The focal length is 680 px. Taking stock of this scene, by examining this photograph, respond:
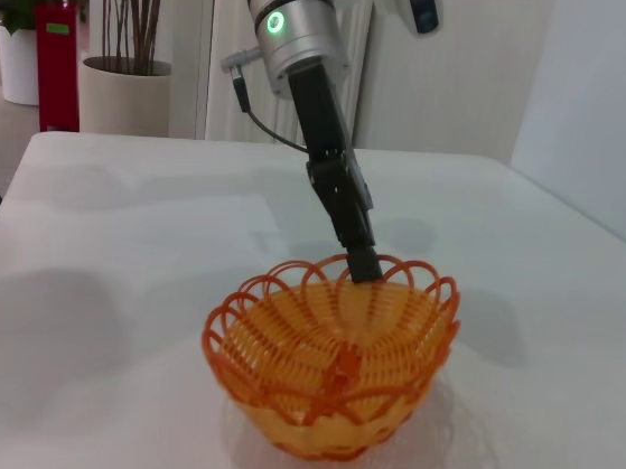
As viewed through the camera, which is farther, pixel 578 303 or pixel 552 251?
pixel 552 251

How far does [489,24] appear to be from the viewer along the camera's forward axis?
53.51 inches

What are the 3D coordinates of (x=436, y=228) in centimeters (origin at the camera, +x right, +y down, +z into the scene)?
(11.8, -0.5, 65.2)

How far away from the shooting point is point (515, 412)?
15.46 inches

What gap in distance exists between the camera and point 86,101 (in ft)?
8.490

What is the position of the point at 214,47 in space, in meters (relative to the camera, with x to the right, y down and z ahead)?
(-0.285, -0.541, 1.979)

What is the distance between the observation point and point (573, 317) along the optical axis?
1.689 ft

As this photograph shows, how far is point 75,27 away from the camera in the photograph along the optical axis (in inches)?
127.93

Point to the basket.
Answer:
[334,360]

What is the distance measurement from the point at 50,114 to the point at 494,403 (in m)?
3.146

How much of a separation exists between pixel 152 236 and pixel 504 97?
3.050ft

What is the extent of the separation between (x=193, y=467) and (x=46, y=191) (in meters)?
0.387

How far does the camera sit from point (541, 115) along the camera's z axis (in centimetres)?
85.0

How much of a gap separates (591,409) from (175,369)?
0.247 metres

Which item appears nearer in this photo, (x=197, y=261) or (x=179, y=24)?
(x=197, y=261)

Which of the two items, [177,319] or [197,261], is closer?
[177,319]

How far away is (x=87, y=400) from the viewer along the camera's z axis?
35.8 centimetres

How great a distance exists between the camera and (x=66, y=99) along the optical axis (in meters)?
3.156
